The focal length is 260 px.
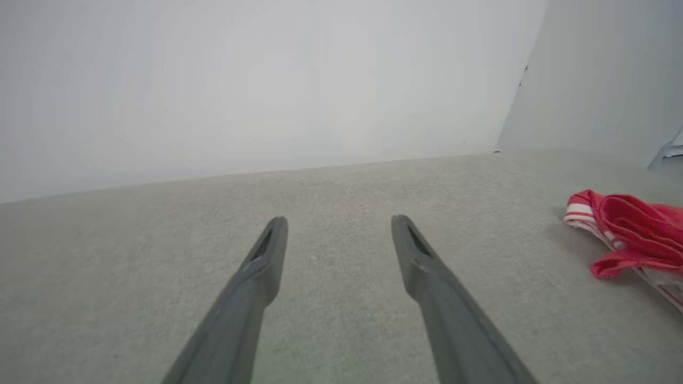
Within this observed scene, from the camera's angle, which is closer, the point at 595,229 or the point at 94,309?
the point at 94,309

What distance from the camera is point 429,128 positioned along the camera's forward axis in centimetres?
61.8

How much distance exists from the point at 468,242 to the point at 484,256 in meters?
0.018

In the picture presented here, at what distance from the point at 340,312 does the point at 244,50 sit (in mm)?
417

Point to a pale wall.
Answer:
[266,80]

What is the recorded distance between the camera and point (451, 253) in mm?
217

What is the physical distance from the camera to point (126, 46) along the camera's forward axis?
365 millimetres

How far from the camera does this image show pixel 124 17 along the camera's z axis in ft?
1.137

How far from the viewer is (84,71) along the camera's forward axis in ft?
1.186

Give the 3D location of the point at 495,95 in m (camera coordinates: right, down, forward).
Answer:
(0.378, -0.215, 0.636)

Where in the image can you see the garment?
(634,234)

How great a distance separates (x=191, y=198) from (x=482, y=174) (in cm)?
35.7

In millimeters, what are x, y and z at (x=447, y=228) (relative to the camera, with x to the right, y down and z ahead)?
(100, 43, 245)

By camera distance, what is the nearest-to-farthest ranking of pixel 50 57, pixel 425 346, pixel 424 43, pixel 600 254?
1. pixel 425 346
2. pixel 600 254
3. pixel 50 57
4. pixel 424 43

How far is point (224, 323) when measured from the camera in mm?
63

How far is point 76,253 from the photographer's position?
8.20 inches

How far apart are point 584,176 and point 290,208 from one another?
1.362 ft

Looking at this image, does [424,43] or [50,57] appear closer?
[50,57]

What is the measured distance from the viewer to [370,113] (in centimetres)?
54.8
